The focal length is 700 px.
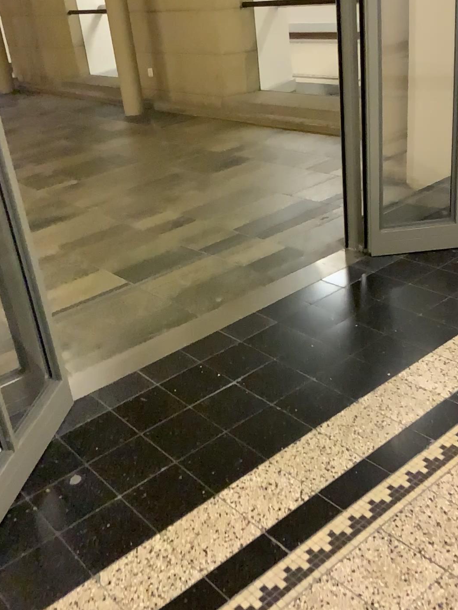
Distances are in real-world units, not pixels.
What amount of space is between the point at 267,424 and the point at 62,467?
2.18ft

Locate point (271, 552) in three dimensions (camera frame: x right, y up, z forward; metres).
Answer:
(0.11, -0.63, 1.80)

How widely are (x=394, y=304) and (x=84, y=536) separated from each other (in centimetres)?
157

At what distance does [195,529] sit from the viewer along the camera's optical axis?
1.90 m

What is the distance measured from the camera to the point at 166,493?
6.68 ft

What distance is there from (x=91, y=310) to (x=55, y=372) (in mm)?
726

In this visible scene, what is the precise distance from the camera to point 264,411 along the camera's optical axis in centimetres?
234

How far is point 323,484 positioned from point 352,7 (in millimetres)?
1998

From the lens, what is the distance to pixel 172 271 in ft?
11.3

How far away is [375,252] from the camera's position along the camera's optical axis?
3.30m

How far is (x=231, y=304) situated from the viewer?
305cm

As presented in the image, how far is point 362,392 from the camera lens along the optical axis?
7.73 feet

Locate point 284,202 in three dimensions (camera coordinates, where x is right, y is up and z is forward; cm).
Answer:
(33, 62, 420)

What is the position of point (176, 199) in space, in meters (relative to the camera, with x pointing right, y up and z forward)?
(-0.34, 0.68, 4.48)

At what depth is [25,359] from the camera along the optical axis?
230 cm

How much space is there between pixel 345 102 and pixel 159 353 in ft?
4.61

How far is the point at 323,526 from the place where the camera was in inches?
72.9
